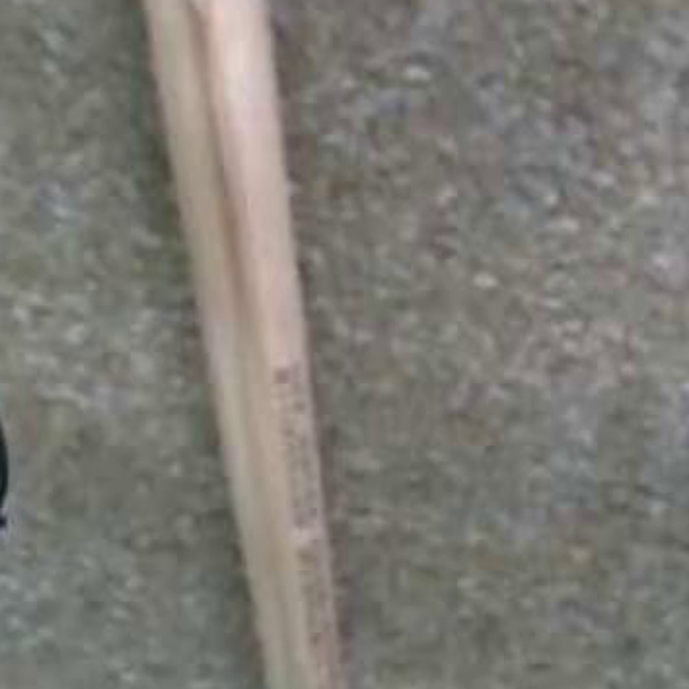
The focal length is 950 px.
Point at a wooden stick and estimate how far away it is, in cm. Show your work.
Position in the image: (252, 347)
Edge pixels: (207, 368), (308, 355)
Apparent size = sqrt((308 - 207)^2 + (368 - 355)^2) = 102 px
True size: about 1.5 cm
Distance = focal length * true size / apparent size = 950 * 1.5 / 102 = 14.0 cm
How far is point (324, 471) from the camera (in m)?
0.148
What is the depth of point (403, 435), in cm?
14.4
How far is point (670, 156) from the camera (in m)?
0.127
